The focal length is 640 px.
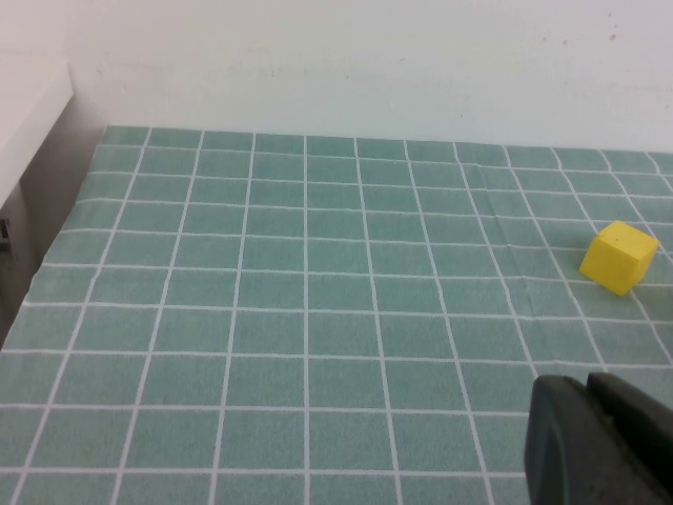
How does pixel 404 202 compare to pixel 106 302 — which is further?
pixel 404 202

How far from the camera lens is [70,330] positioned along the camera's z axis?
403 mm

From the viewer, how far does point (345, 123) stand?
0.624 metres

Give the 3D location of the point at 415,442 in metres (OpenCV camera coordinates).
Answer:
(0.044, 0.103, 0.360)

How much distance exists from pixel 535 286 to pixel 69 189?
18.27 inches

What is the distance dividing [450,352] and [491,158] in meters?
0.271

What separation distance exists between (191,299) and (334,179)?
19.3 cm

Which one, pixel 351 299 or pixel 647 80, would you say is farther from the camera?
pixel 647 80

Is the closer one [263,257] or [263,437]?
[263,437]

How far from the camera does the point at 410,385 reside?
0.391 meters

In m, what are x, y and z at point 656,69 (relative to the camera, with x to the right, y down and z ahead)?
(0.300, -0.177, 0.608)

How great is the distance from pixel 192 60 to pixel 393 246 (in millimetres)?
253

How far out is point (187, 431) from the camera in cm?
35.3

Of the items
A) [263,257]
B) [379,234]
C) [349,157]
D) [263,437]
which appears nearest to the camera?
[263,437]

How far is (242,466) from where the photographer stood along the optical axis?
33.9cm

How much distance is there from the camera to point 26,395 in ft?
1.190

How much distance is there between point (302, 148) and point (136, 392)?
0.309 metres

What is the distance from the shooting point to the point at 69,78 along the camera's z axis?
58.0 cm

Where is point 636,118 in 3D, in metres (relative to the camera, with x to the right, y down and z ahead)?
(0.296, -0.138, 0.639)

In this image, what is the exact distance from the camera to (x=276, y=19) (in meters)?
0.556

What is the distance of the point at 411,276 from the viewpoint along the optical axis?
0.473 metres

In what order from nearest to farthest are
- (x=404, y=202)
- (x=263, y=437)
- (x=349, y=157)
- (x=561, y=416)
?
1. (x=561, y=416)
2. (x=263, y=437)
3. (x=404, y=202)
4. (x=349, y=157)

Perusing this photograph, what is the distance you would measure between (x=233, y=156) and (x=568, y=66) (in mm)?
321
